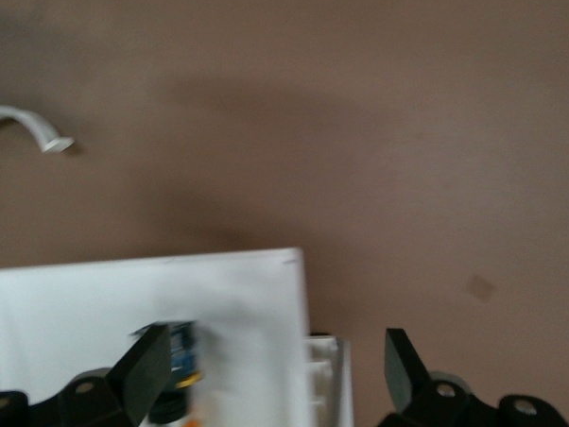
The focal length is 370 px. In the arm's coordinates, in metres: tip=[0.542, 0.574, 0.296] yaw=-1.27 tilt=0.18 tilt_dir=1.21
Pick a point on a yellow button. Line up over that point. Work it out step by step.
Yellow button: at (188, 381)
Spot straight below the gripper: (328, 247)
Offset right in the image ≈ -0.072 m
Offset up in the image ≈ -0.053 m
Image right, in the arm's axes = (cos(yaw), sin(yaw)) = (cos(-1.27), sin(-1.27)) = (0.296, -0.955)
Image up, in the arm's axes = (-sin(yaw), cos(yaw)) = (0.955, 0.296)
Move = offset right × image right + offset up × image up = -0.072 × (0.296, -0.955) + (-0.053) × (0.955, 0.296) = (-0.072, 0.053) m
Goal = tip + move = (0.542, 0.574) + (-0.072, 0.053) = (0.470, 0.627) m
Length of the move = √((-0.072)² + 0.053²) = 0.089 m
Lined up to begin with (within 0.02 m)? 0.089 ≥ 0.02, so no
